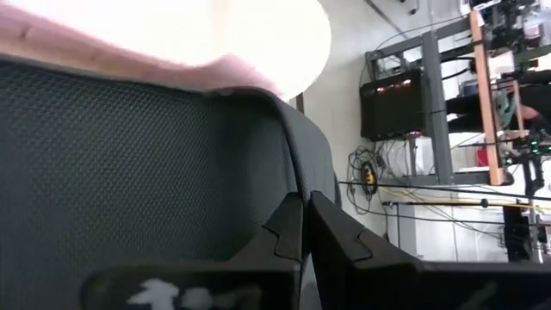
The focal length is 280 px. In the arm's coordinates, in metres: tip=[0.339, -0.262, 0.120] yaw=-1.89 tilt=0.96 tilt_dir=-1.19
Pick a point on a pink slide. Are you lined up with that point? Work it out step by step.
Pink slide: at (207, 44)
Where the gripper would land if it went straight down: (242, 205)
Offset right in the image ≈ -0.025 m
Offset up in the image ≈ 0.075 m
Image right, in the arm's axes = (cos(yaw), sin(yaw)) = (cos(-1.89), sin(-1.89)) = (-0.314, -0.949)
Image up, in the arm's axes = (-sin(yaw), cos(yaw)) = (0.949, -0.314)
Move = offset right * image right + offset up * image up = -0.025 * (-0.314, -0.949) + 0.075 * (0.949, -0.314) = (0.079, 0.000) m
Goal = tip + move = (0.339, -0.262) + (0.079, 0.000) = (0.418, -0.262) m
Distance to move = sqrt(0.079^2 + 0.000^2) = 0.079 m
Lined up (within 0.02 m)? 0.079 >= 0.02, so no
